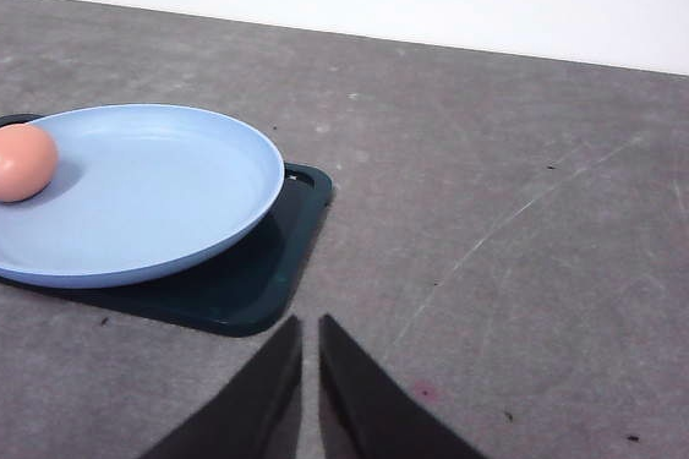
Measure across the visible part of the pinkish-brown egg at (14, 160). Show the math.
True size ≈ 4.9 cm
Edge pixels: (14, 125), (14, 202)
Apparent size = 202 − 125 = 77 px
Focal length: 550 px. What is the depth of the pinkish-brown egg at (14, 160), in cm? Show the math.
Distance from the camera = focal length × true size / apparent size = 550 × 4.9 / 77 = 35.0 cm
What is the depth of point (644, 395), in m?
0.26
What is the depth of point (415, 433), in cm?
7.5
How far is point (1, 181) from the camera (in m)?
0.32
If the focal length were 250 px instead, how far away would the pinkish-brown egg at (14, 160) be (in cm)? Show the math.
Distance from the camera = focal length × true size / apparent size = 250 × 4.9 / 77 = 15.9 cm
